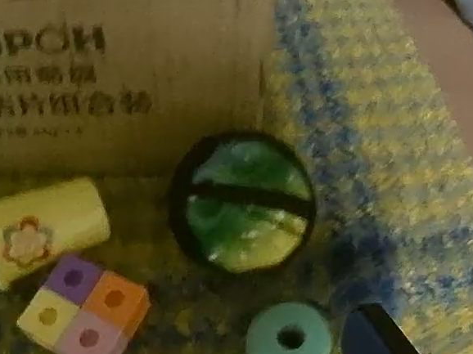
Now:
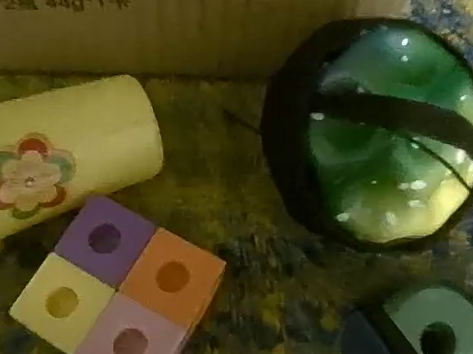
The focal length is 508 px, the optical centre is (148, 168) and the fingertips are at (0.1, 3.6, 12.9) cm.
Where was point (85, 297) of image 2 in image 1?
[61, 312]
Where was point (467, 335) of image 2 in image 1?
[314, 335]
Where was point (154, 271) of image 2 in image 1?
[103, 295]
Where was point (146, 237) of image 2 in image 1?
[97, 276]
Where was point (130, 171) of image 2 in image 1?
[90, 237]
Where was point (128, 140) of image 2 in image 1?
[87, 218]
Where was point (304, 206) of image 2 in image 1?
[193, 253]
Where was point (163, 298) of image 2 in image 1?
[108, 312]
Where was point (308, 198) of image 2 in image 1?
[194, 247]
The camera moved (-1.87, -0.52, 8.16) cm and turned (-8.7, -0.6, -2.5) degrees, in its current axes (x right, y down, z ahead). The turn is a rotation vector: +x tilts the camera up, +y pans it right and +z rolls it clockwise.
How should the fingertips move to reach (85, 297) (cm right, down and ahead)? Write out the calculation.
In image 1: (61, 312)
Lens distortion: small
Without the rotation = (61, 312) rotated by (8.7, 0.6, 2.5) degrees = (65, 228)
Shift in y = 228 - 297 = -69 px
Pixels from centre = 228 - 168 = 60 px
Depth = (focal length * move down - pixels from centre * move ahead) / shift = (508 * (-0.52) - 60 * 8.16) / (-69) = (-264.16 - 489.6) / (-69) = -753.76 / (-69) = 10.9 cm
Right of the camera = (x - centre x) * depth / focal length = (85 - 148) * 10.9 / 508 = -1.4 cm
Down from the camera = (y - centre y) * depth / focal length = (297 - 168) * 10.9 / 508 = 2.8 cm
From the fingertips = (right, down, depth) - fingertips = (-1.4, 2.8, 10.9) - (0.1, 3.6, 12.9) = (-1.5, -0.8, -2.0) cm
Would the fingertips close on that exact spot? maybe
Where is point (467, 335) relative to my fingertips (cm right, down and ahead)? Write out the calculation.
In image 1: (314, 335)
Lens distortion: too large to triangulate
Estimated depth ≈ 11.0 cm
Right of the camera ≈ 8.5 cm
Down from the camera ≈ 4.5 cm
From the fingertips = (right, down, depth) - fingertips = (8.5, 4.5, 11.0) - (0.1, 3.6, 12.9) = (8.4, 0.9, -1.9) cm
Would the fingertips close on that exact spot? no
